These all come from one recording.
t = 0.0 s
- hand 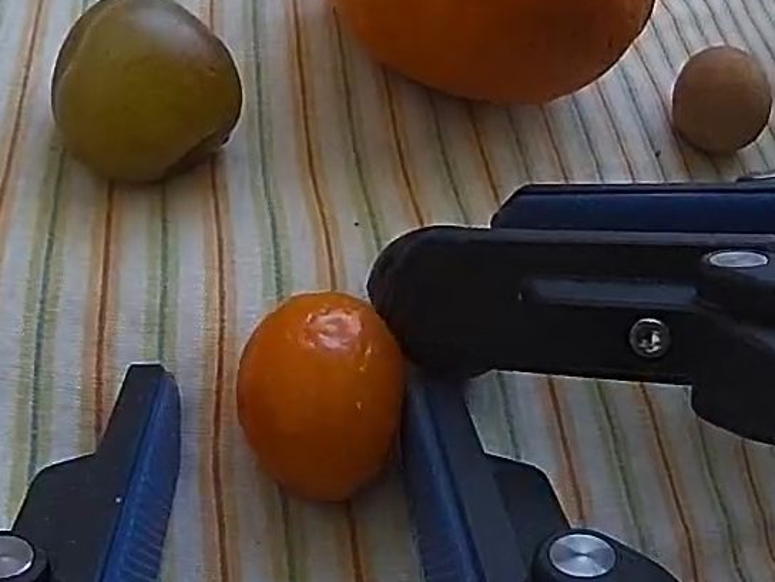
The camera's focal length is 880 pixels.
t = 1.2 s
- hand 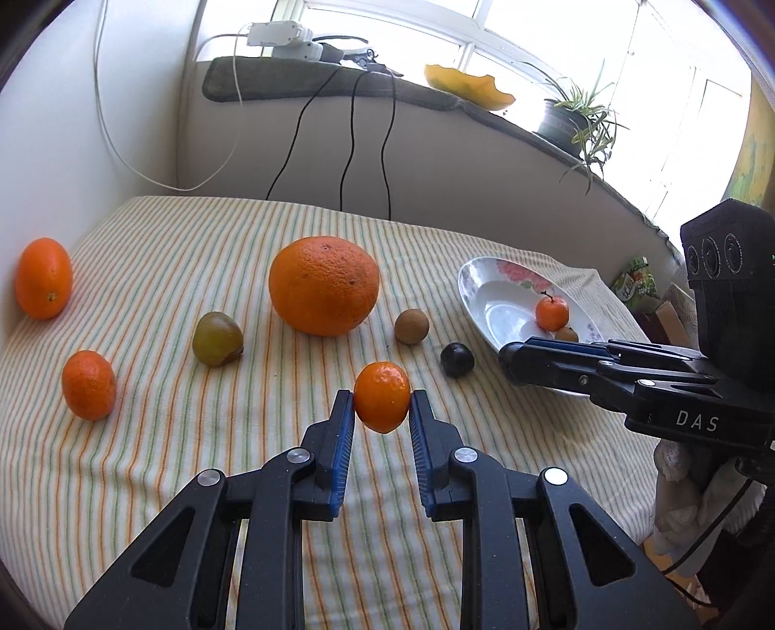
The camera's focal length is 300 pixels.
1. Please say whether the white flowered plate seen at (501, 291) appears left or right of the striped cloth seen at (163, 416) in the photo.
Right
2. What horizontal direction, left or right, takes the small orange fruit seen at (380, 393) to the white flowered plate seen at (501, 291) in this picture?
Right
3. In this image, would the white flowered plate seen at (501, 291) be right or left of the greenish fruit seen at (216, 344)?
Right
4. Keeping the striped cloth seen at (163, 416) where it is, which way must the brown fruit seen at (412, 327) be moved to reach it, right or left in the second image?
Left
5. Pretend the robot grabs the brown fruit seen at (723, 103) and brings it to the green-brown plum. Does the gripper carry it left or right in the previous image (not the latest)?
Left
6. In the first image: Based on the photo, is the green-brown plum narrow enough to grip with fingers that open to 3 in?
Yes
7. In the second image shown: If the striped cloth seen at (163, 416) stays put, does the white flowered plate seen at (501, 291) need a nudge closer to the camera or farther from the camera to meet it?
Closer
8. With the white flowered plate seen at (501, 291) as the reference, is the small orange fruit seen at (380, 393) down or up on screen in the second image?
Down
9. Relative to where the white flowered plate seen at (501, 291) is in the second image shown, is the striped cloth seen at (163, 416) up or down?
Down
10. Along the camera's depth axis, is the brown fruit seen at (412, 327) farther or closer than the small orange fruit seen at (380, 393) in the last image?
Farther
